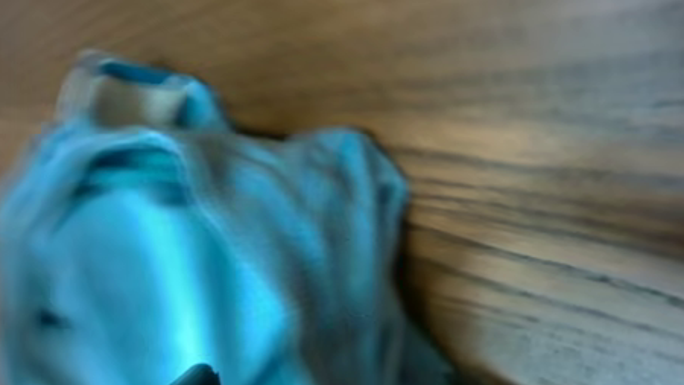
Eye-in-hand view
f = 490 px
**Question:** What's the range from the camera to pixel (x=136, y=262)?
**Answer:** 11.8 centimetres

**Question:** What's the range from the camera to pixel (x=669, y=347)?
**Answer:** 10.5 centimetres

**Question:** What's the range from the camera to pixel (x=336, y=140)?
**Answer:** 13.7 centimetres

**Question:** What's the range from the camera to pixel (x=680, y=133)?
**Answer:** 9.5 centimetres

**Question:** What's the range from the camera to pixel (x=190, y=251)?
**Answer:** 11.0 centimetres

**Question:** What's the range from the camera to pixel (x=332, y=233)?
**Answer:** 11.7 centimetres

